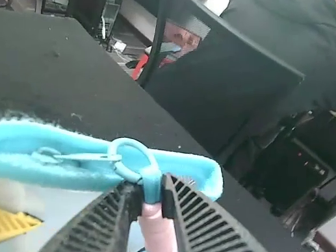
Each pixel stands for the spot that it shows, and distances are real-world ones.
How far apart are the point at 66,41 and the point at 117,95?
0.587 feet

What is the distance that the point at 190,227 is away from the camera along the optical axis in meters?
0.09

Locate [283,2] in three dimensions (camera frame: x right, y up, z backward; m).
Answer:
(0.302, 0.321, -0.765)

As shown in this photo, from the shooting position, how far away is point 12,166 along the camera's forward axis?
12.0 cm

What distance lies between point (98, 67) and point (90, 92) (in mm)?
95

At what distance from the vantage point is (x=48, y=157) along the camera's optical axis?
4.93 inches

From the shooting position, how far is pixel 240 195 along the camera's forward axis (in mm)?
494

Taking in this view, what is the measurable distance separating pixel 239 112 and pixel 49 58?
1.628ft

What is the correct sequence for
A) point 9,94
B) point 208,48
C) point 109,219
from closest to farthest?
point 109,219 < point 9,94 < point 208,48

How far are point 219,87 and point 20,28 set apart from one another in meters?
0.47

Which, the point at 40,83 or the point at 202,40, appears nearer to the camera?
the point at 40,83

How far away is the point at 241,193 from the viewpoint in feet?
1.65

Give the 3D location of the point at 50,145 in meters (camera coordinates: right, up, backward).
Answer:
(-0.050, -0.008, -0.126)

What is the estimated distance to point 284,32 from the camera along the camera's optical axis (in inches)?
30.86

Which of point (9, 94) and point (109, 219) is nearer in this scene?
point (109, 219)

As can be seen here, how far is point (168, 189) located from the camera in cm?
11.6

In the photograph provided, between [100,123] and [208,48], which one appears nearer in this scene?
[100,123]

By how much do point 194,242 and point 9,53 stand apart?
1.702ft

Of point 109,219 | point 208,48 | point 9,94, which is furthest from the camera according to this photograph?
point 208,48

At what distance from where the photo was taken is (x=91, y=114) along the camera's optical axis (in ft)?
1.56

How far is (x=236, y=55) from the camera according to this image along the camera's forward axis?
73.4 centimetres

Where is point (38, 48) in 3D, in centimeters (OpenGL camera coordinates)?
(-23.6, 14.1, -55.1)

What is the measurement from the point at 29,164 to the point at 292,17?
81.5 cm
